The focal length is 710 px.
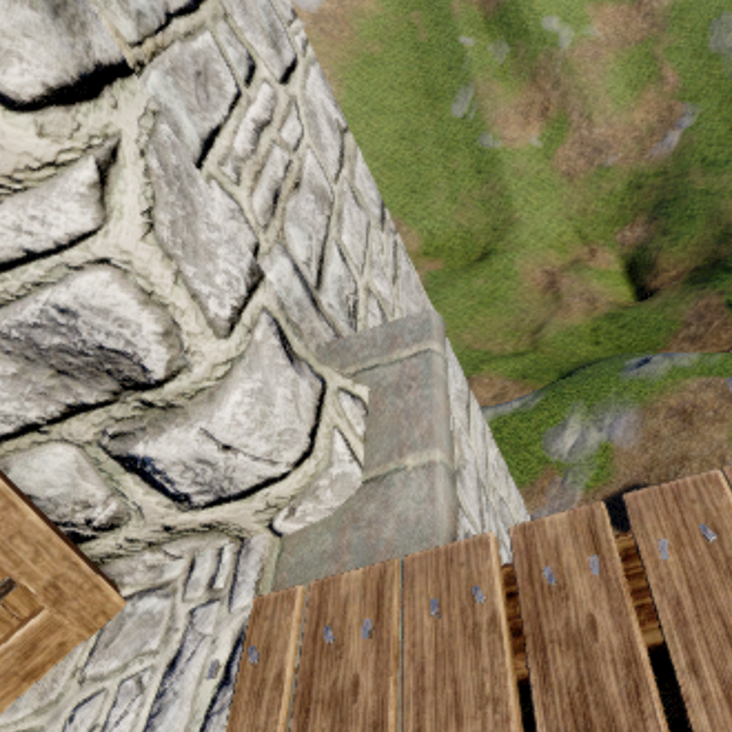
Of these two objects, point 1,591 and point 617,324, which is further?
point 617,324

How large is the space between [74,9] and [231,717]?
1677 millimetres

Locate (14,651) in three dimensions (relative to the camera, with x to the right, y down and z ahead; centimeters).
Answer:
(-90, 71, 217)

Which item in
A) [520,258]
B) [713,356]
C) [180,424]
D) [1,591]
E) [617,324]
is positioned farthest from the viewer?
[520,258]

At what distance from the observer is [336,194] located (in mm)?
3933

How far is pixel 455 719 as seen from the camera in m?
1.63

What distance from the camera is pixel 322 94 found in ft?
14.0

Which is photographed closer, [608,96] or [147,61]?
[147,61]

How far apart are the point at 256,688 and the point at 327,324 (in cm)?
162

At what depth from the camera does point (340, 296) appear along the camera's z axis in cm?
351

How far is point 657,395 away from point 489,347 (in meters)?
12.4

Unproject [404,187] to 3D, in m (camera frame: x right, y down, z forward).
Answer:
(2.84, -12.70, 48.58)

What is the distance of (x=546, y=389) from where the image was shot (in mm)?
28820

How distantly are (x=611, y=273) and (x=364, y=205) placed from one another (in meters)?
38.9

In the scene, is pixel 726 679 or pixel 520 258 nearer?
pixel 726 679

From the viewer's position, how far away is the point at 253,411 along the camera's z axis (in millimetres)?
2017

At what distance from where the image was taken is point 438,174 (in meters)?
48.2

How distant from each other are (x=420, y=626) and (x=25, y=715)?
1109 millimetres

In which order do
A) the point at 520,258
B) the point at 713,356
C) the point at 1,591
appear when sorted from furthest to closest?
the point at 520,258
the point at 713,356
the point at 1,591

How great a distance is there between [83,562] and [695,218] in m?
41.2

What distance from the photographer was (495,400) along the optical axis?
3288cm

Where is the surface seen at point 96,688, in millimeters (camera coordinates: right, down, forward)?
(-676, 806, 2138)

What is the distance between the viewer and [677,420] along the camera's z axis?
949 inches
